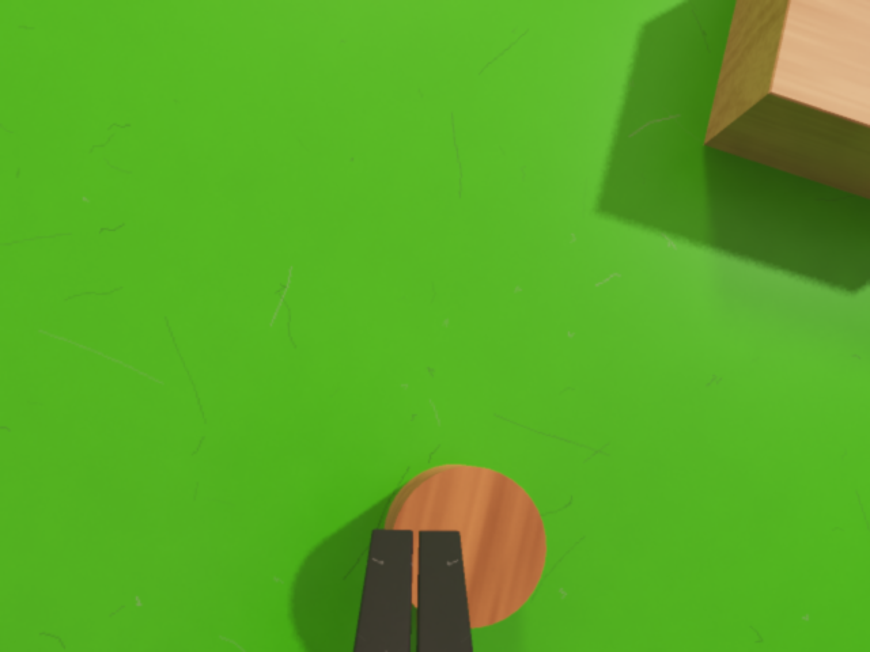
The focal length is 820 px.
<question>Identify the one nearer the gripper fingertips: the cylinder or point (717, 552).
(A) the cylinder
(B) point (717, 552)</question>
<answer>(A)</answer>
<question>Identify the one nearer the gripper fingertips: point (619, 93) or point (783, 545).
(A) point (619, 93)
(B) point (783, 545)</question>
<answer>(B)</answer>
